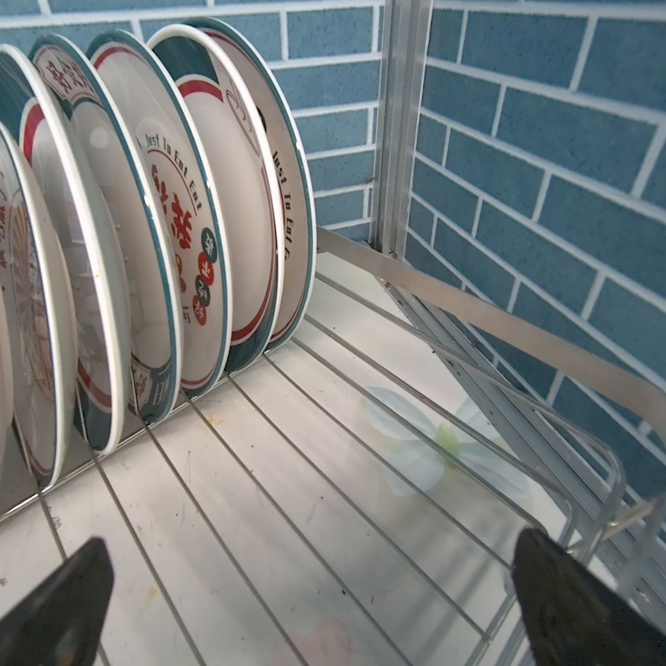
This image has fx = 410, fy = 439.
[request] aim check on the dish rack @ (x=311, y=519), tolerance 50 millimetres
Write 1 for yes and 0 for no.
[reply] 0
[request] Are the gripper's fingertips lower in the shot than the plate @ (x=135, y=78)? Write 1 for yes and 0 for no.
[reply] 1
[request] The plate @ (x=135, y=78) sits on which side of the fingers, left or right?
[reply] left
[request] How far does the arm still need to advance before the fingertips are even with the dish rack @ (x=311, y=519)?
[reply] 9.8 centimetres
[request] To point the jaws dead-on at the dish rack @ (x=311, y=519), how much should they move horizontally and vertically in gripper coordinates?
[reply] 0.5 centimetres right / 11.1 centimetres down
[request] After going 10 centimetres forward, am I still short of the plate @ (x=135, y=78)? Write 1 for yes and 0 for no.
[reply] 1
